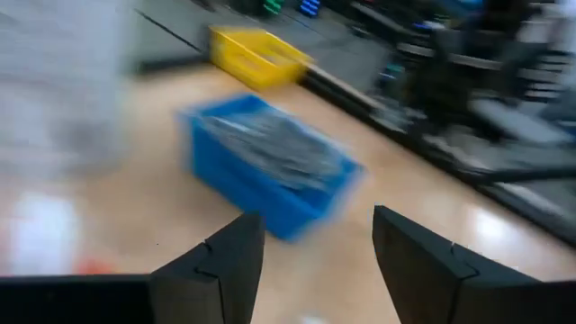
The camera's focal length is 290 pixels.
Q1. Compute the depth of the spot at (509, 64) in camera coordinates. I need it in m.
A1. 0.319 meters

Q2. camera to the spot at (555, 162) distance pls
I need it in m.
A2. 0.492 meters

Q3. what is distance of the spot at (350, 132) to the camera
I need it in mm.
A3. 523 millimeters

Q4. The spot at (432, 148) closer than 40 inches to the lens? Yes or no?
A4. yes

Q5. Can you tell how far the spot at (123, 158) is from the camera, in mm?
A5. 268 millimeters

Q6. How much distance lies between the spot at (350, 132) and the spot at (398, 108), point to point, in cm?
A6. 17.2 centimeters

